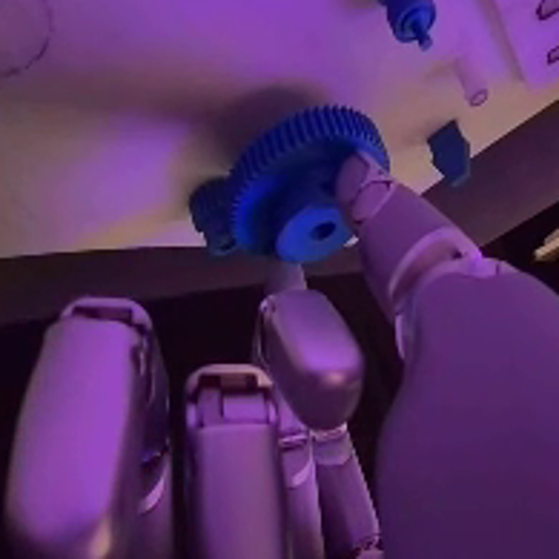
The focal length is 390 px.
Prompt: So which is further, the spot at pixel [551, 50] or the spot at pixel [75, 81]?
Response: the spot at pixel [551, 50]

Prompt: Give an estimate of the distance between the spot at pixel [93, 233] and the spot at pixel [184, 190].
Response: approximately 4.2 centimetres

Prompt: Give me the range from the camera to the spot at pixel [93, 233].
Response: approximately 15.8 centimetres

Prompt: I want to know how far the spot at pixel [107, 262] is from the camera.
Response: approximately 20.9 centimetres

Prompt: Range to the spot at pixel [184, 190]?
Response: approximately 16.1 centimetres

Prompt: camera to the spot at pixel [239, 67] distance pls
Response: approximately 11.6 centimetres

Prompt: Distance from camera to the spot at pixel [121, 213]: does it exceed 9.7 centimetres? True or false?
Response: true

